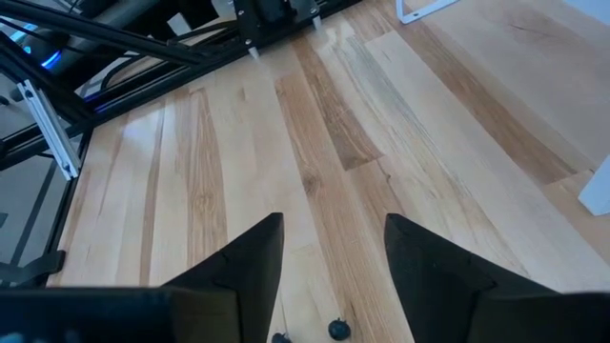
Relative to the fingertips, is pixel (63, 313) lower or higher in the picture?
lower
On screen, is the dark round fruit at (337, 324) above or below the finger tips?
below
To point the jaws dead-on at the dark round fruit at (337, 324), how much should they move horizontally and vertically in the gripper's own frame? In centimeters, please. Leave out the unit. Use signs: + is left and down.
[-1.2, 12.2]
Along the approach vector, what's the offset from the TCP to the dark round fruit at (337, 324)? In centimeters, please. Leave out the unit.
7.0
